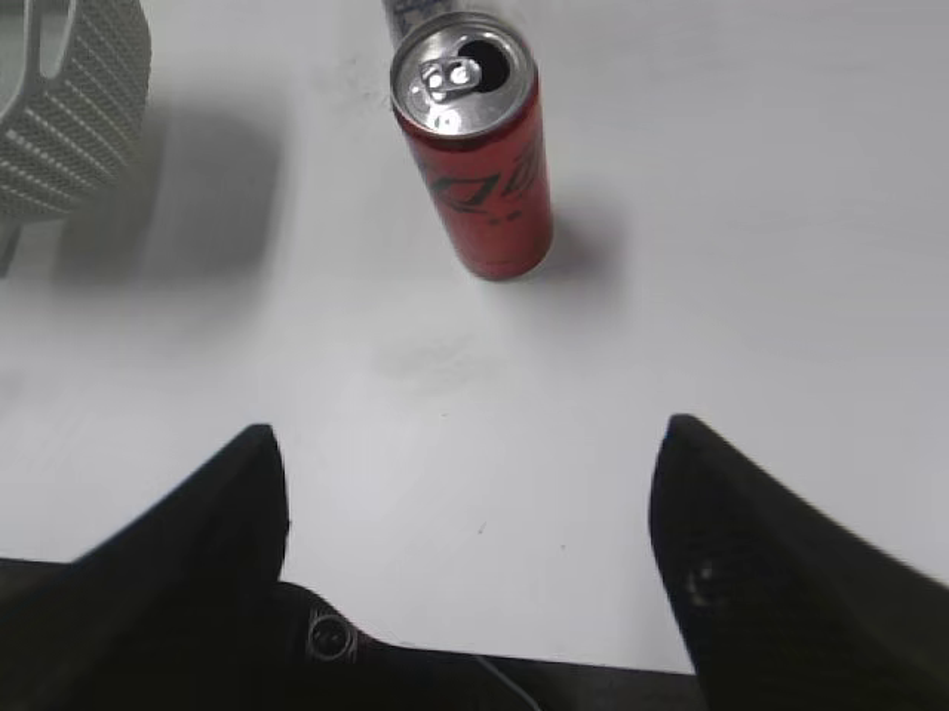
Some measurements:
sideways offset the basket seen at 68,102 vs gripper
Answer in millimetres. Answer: 155 mm to the left.
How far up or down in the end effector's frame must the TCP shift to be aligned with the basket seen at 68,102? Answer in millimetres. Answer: 34 mm up.
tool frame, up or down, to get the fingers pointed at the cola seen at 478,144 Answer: Up.
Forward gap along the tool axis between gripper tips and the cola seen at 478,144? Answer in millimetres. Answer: Roughly 152 mm.
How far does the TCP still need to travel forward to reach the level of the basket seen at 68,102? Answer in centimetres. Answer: Roughly 20.6 cm.
